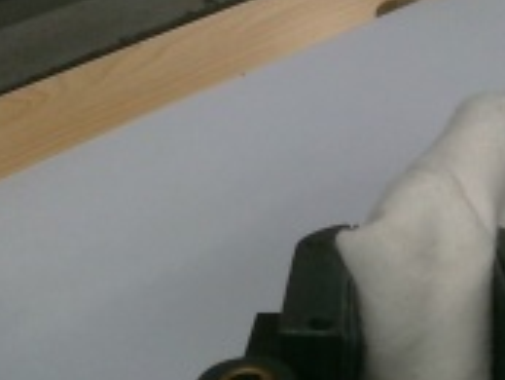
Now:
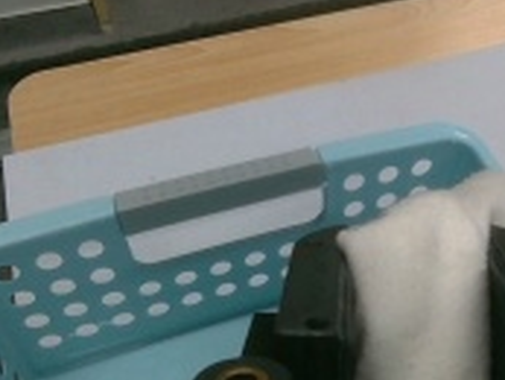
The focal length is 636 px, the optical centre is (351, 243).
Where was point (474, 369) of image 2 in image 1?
moved
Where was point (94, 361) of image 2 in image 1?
out of view
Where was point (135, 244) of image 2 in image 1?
out of view
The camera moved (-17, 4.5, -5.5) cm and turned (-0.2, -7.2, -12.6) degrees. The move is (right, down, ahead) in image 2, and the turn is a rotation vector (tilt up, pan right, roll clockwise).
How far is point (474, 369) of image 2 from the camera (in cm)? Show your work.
Match in image 1: it moved, so can't triangulate
Depth ≈ 9.4 cm
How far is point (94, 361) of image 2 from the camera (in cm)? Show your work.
Match in image 1: out of view, so can't triangulate
Depth ≈ 28.1 cm
